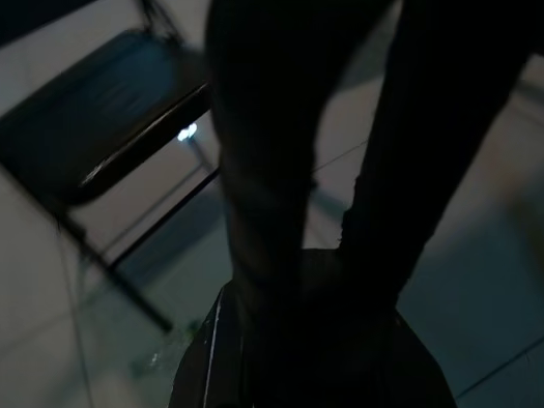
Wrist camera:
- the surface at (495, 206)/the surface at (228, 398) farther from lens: the surface at (495, 206)
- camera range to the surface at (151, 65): 755mm
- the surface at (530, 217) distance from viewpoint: 803mm
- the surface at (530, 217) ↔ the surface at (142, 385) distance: 789mm
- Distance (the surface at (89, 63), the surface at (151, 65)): 161mm
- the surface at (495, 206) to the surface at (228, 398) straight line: 881mm
